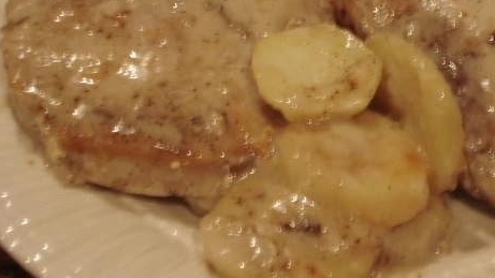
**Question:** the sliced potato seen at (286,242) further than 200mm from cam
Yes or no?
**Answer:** Yes

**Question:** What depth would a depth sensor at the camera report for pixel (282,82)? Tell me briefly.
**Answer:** Looks like 378mm.

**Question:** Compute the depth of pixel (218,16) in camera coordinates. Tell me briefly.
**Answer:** Around 395mm.

